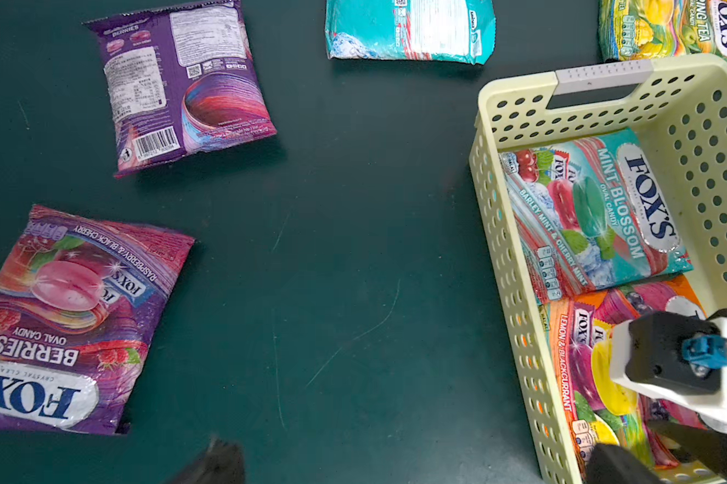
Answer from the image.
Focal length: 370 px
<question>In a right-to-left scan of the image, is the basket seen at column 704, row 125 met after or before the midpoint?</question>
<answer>Before.</answer>
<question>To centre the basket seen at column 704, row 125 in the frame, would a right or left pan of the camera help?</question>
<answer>Right.</answer>
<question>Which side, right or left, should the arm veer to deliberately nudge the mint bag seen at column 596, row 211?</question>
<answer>Right.</answer>
